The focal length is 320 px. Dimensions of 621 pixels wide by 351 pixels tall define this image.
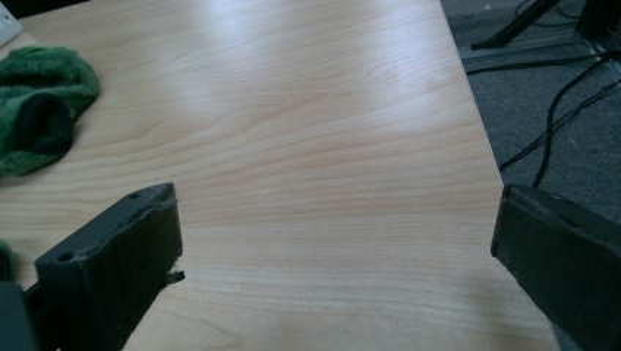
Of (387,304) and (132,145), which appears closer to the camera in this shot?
(387,304)

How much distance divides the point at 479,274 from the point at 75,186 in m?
0.228

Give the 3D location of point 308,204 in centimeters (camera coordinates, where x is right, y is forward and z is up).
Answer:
(-0.1, 14.8, -1.3)

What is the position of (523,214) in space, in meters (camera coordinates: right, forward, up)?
(0.051, 0.076, -0.009)

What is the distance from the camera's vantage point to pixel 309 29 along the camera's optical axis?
0.840 ft

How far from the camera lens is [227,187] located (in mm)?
166

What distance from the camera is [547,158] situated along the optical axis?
2.991 ft

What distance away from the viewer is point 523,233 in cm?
7.7

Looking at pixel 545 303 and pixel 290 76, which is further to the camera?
pixel 290 76

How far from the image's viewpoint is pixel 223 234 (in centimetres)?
14.8

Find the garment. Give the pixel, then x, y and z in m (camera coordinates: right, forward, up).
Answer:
[41,110], at (-0.190, 0.224, 0.046)

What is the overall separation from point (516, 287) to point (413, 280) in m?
0.033

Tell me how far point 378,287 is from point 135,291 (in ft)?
0.264

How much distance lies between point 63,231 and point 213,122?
10.4 centimetres

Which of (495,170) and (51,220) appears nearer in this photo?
(495,170)

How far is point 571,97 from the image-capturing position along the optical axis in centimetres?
102.6

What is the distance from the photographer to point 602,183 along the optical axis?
82.7cm

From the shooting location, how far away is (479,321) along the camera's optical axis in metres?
0.101
